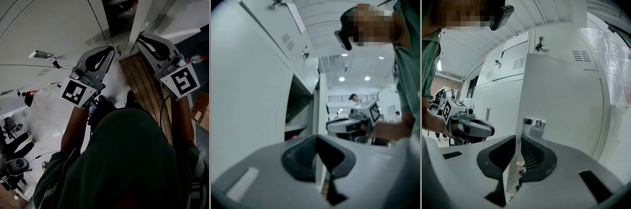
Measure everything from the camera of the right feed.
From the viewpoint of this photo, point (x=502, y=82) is 309 mm away.
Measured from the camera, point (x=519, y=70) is 269 mm away.
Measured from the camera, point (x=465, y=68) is 1879 mm away.
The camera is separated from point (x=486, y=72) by 415 mm.
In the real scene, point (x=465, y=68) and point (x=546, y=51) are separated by 3736 mm, point to point.
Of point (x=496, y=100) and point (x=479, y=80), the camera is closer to point (x=496, y=100).
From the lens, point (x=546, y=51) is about 219 mm away.
